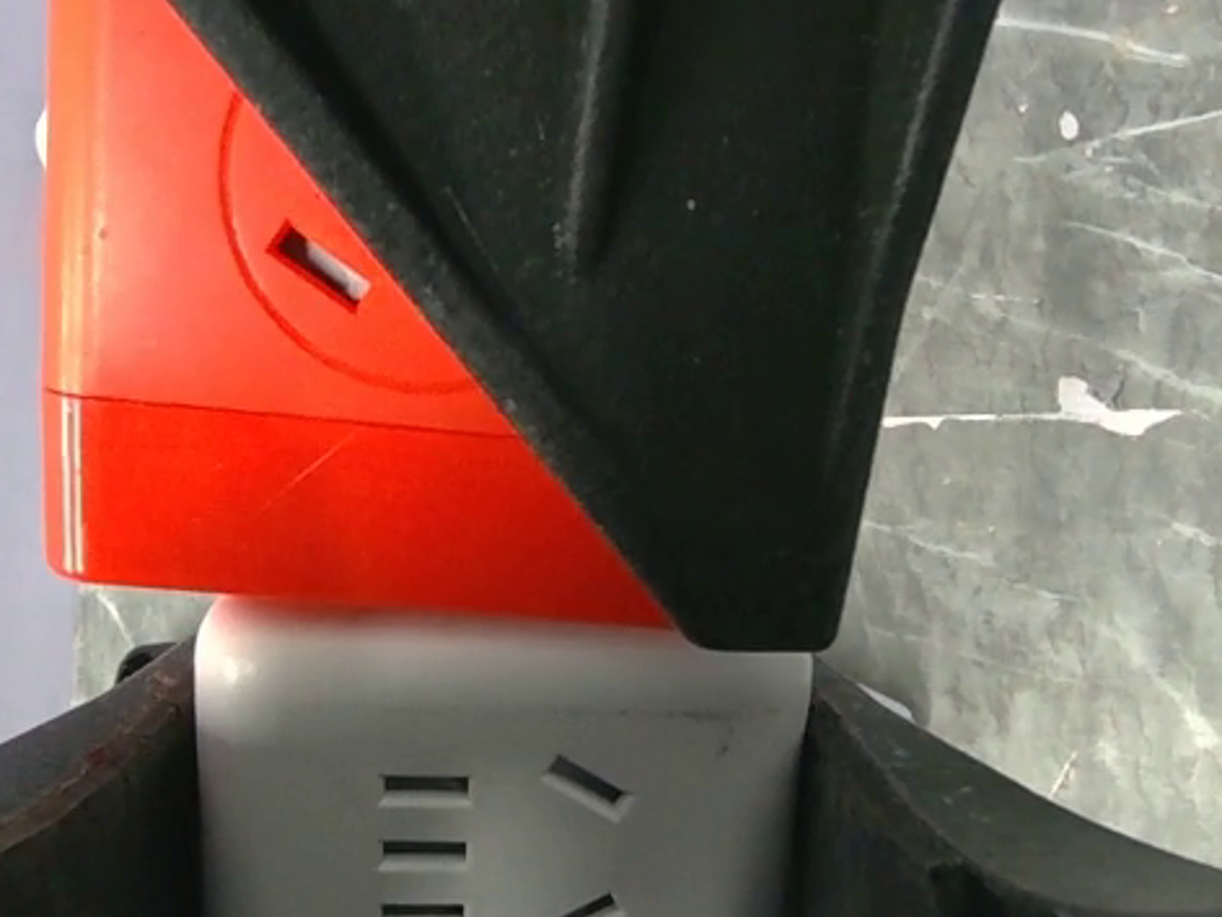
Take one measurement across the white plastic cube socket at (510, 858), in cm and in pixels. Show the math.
Physical size ≈ 5.5 cm
Edge pixels: (203, 858), (785, 858)
Apparent size = 785 - 203 = 582 px
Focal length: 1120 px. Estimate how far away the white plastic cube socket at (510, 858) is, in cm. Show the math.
Distance from the camera = focal length * physical size / apparent size = 1120 * 5.5 / 582 = 10.6 cm
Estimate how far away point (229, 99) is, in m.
0.088
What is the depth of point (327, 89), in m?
0.069
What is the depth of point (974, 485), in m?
0.334
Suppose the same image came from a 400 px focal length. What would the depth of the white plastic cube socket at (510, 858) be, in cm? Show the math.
Distance from the camera = focal length * physical size / apparent size = 400 * 5.5 / 582 = 3.8 cm
